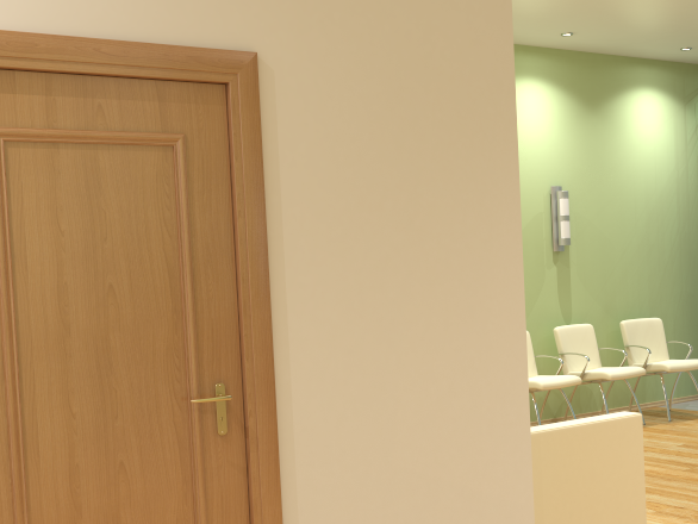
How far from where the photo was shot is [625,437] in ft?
15.2

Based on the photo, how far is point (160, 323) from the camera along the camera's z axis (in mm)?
3075

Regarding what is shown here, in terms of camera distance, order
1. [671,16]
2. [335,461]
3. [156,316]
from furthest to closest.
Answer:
1. [671,16]
2. [335,461]
3. [156,316]

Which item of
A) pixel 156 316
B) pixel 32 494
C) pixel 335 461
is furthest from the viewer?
pixel 335 461

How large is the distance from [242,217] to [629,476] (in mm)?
2405

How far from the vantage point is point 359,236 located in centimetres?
343

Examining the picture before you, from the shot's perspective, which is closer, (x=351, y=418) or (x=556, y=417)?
(x=351, y=418)

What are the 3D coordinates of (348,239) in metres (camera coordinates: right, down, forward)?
(0.00, -0.07, 3.41)

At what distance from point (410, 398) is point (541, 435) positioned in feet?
3.56

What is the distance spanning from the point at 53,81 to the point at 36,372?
0.79m

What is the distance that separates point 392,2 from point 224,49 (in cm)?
65

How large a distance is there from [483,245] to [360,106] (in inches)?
26.4

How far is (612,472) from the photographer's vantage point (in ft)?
15.1

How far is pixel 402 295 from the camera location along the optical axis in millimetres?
3510

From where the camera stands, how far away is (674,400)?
1013 cm

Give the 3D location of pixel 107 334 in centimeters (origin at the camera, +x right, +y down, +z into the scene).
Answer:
(-67, 20, 299)

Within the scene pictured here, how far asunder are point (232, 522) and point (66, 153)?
3.86 feet

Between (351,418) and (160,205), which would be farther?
(351,418)

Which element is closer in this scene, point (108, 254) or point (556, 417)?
point (108, 254)

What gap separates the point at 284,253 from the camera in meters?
3.28

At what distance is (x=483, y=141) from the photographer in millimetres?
3712

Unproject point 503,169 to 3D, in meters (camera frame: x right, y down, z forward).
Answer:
(0.55, -0.33, 3.76)

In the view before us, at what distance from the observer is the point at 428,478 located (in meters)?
3.54
